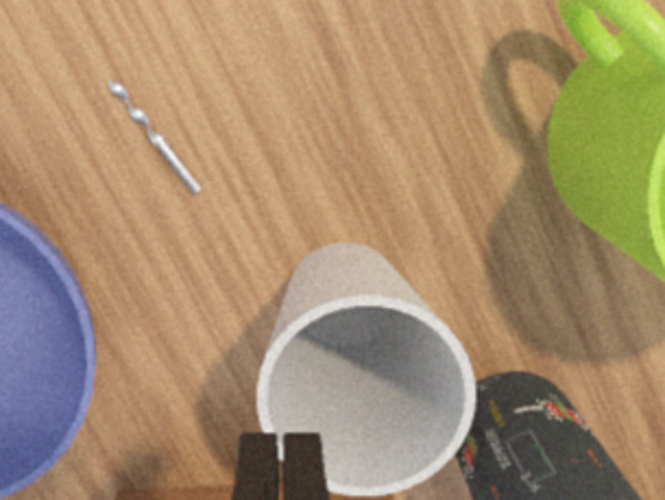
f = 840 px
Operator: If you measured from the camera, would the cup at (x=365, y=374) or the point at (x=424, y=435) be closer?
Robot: The point at (x=424, y=435) is nearer.
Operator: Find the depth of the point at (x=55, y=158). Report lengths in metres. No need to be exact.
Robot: About 0.33 m from the camera.
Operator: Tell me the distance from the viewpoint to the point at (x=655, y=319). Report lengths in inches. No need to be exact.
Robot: I'd say 14 in.
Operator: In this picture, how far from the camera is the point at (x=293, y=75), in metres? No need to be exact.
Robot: I'd say 0.33 m.
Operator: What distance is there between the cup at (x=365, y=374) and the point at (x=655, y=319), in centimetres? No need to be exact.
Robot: 13 cm
